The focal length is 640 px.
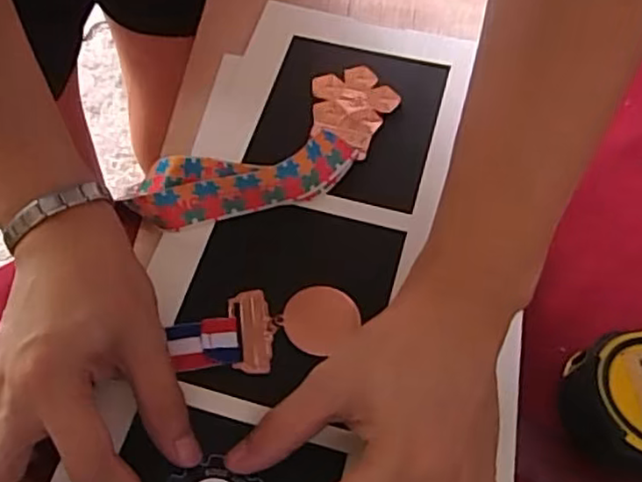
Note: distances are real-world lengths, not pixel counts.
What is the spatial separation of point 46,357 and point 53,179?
0.084 m

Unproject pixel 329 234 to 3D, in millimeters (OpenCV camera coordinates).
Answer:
(4, -2, 420)

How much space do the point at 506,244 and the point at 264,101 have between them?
0.195 m

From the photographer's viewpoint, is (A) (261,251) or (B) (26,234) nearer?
(B) (26,234)

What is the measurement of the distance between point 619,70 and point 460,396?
0.484 ft

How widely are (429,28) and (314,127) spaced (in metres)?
0.121

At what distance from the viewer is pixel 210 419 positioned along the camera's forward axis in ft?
1.008

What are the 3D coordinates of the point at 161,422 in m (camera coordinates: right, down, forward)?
(-0.072, 0.082, 0.273)

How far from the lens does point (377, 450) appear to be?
0.241m

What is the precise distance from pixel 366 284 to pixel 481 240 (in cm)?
14.1

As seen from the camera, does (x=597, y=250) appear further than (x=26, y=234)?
Yes

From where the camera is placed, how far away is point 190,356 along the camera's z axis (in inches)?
12.20

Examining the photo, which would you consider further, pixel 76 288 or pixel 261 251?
pixel 261 251

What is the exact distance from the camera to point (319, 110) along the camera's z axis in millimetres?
404

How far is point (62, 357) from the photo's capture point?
0.803 ft

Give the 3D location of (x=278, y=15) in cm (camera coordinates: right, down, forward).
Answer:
(-3.1, -14.6, 44.7)

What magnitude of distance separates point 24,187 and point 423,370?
190 millimetres

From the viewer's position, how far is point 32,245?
278mm

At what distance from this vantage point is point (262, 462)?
0.891 feet

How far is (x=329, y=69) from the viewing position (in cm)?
42.3

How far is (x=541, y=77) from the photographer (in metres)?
0.282
